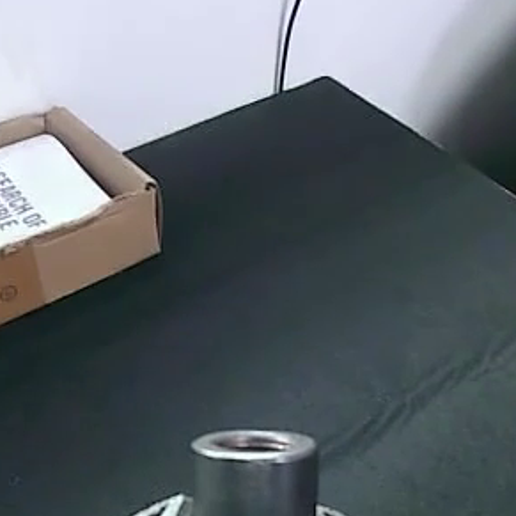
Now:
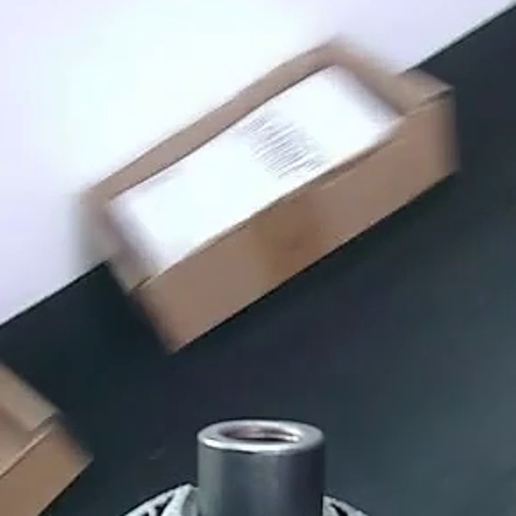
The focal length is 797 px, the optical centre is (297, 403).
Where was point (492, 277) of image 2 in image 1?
[188, 344]
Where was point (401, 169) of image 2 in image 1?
[117, 239]
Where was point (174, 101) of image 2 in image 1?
out of view
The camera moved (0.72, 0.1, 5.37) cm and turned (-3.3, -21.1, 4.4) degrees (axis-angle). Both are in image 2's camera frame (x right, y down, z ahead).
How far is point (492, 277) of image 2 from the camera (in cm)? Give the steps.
In image 1: (188, 344)
Lens distortion: small
With the camera's turn undone = (188, 344) rotated by (3.3, 21.1, -4.4) degrees = (479, 293)
Disparity in y = 293 - 277 = 16 px
Pixels from centre = 293 - 403 = -110 px
Depth = (focal length · move down - pixels from centre · move ahead) / disparity = (797 · 0.1 - (-110) · 5.37) / 16 = (79.7 - (-590.7)) / 16 = 670.4 / 16 = 41.9 cm
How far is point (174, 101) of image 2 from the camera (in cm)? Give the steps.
In image 1: out of view, so can't triangulate
Depth ≈ 46.6 cm
